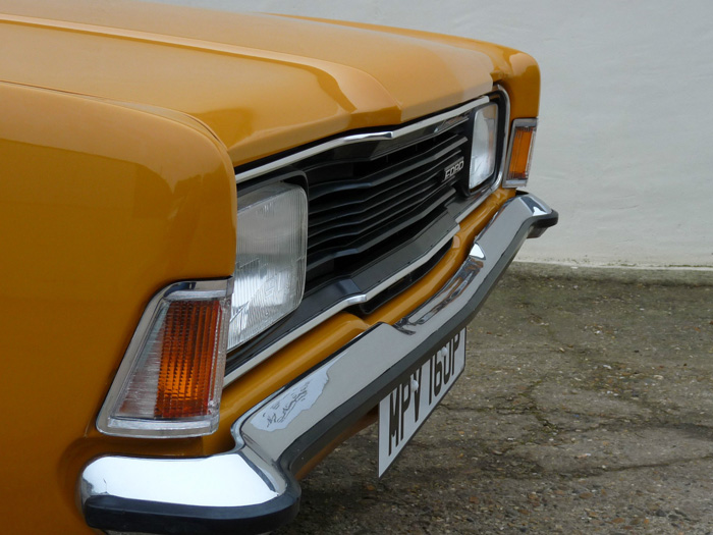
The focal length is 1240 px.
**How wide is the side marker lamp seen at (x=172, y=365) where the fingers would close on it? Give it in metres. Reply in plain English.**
Just about 0.12 m.

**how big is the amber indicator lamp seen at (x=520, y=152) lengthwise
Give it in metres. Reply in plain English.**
Somewhere around 0.14 m.

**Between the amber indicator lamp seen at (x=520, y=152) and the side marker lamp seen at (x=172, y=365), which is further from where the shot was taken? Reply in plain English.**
It would be the amber indicator lamp.

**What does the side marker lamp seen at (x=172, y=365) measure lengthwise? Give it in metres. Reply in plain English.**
My estimate is 0.20 m.

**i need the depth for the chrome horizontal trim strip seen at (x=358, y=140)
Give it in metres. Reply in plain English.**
1.77 m, roughly.

